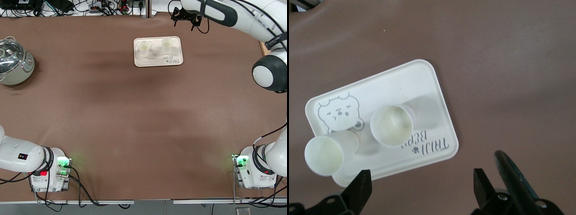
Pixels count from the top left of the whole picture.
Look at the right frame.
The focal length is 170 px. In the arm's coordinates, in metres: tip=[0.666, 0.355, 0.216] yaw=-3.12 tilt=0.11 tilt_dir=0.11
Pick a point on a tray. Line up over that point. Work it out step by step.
Tray: at (439, 97)
Going straight down, the gripper lands at: (438, 123)
Offset right in the picture ≈ 0.003 m
Offset up in the picture ≈ 0.057 m
Picture right, in the arm's axes = (cos(yaw), sin(yaw)) = (cos(-3.12), sin(-3.12)) = (-1.000, -0.022)
Picture up, in the arm's axes = (-sin(yaw), cos(yaw)) = (0.022, -1.000)
Move = offset right × picture right + offset up × picture up = 0.003 × (-1.000, -0.022) + 0.057 × (0.022, -1.000) = (-0.002, -0.057) m
Target = tip + move = (0.666, 0.355) + (-0.002, -0.057) = (0.664, 0.298) m
Length of the move = √((-0.002)² + (-0.057)²) = 0.057 m
Lined up before the move (within 0.02 m)? 0.057 ≥ 0.02, so no
